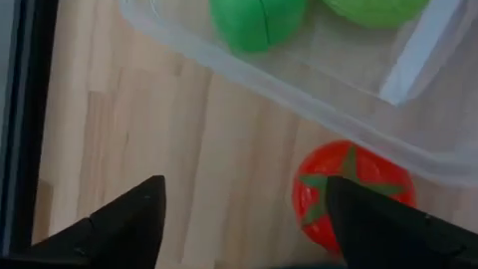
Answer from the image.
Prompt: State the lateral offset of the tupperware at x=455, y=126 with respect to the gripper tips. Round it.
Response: right: 11 centimetres

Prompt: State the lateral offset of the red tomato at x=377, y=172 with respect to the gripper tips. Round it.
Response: right: 5 centimetres

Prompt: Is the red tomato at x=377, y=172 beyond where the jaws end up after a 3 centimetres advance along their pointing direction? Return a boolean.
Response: false

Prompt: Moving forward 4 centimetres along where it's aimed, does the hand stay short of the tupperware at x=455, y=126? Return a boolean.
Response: true

